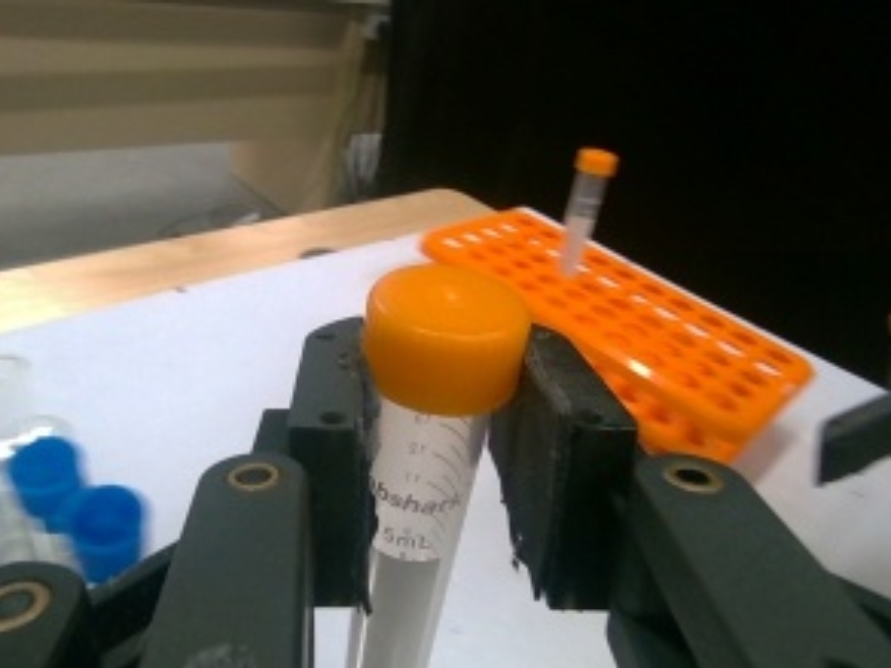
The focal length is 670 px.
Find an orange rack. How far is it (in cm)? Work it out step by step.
Position in the image: (703, 376)
Opposite edges: (424, 237), (765, 423)
Apparent size = sqrt((765 - 424)^2 + (423 - 237)^2) = 388 px
Actual size: about 23.9 cm
Depth = focal length * actual size / apparent size = 670 * 23.9 / 388 = 41.3 cm
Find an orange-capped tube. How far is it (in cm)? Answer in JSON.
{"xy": [474, 343], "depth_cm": 8.9}
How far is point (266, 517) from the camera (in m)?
0.067
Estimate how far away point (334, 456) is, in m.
0.079
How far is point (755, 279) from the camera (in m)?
1.070
